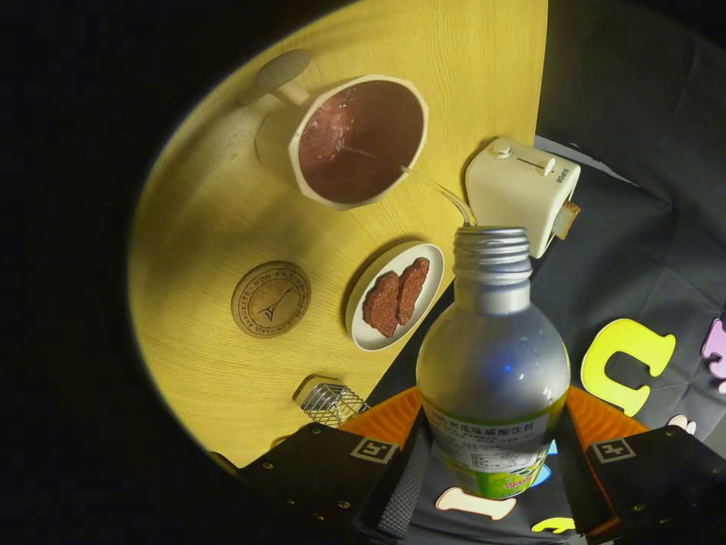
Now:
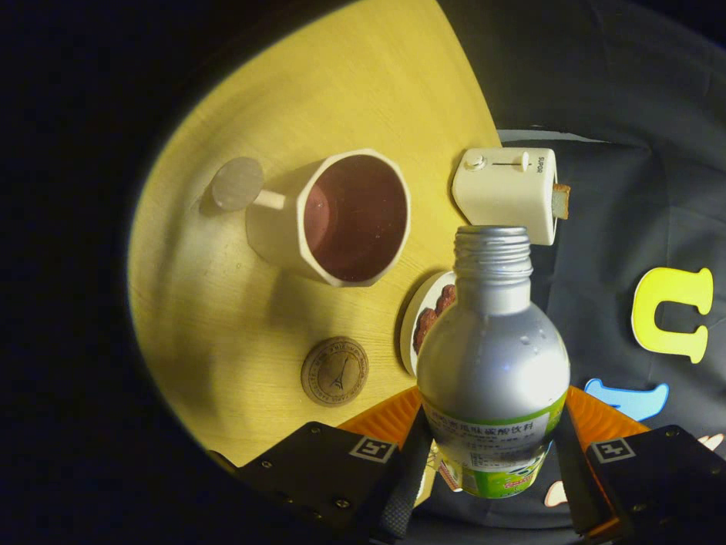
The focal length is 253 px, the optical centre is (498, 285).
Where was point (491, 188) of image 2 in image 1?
[505, 180]
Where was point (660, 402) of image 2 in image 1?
hidden
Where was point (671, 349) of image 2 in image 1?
[610, 397]
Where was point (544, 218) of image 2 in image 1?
[544, 228]
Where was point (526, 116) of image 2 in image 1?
[568, 132]
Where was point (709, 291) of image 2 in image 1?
[667, 356]
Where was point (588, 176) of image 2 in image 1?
[600, 208]
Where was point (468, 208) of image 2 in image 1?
[475, 190]
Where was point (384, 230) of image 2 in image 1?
[382, 168]
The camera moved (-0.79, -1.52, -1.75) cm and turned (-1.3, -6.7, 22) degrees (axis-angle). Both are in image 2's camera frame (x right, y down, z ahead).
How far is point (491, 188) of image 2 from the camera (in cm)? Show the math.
Match in image 1: (505, 180)
Lens distortion: too large to triangulate
Estimated depth: about 35.2 cm
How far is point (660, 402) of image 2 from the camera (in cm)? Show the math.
Match in image 1: hidden, so can't triangulate
Estimated depth: about 53.4 cm
